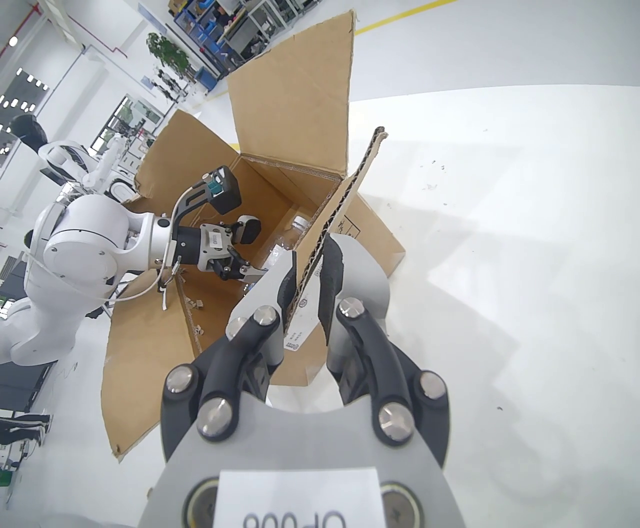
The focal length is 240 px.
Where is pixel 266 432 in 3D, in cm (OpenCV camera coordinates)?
(-1.0, 4.1, 5.6)

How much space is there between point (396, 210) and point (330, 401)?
28.6 cm

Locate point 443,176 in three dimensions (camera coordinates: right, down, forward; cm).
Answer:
(19.4, -11.8, 33.5)

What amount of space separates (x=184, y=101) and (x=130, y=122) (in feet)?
4.463

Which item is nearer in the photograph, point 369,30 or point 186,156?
point 186,156

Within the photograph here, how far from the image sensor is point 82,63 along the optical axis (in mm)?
4959

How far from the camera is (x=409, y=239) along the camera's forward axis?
1.083 ft

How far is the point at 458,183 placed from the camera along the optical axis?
1.035 feet

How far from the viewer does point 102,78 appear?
17.128 feet

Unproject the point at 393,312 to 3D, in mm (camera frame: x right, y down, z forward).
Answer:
(108, 71, 305)

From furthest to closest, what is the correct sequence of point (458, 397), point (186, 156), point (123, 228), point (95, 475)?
point (95, 475) > point (186, 156) > point (123, 228) > point (458, 397)

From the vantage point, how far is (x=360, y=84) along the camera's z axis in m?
1.758

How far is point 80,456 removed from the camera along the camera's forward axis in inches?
78.61

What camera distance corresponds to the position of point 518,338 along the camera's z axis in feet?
0.703

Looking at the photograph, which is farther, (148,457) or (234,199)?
(148,457)

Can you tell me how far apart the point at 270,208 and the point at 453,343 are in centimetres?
39.2

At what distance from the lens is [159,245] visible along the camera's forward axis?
12.25 inches

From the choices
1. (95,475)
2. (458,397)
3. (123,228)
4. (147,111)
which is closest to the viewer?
(458,397)

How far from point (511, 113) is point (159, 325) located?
20.86 inches

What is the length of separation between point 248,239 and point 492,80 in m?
1.413

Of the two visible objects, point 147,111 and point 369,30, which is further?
point 147,111

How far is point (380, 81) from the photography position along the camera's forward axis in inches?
63.51

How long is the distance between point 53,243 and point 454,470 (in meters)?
0.460
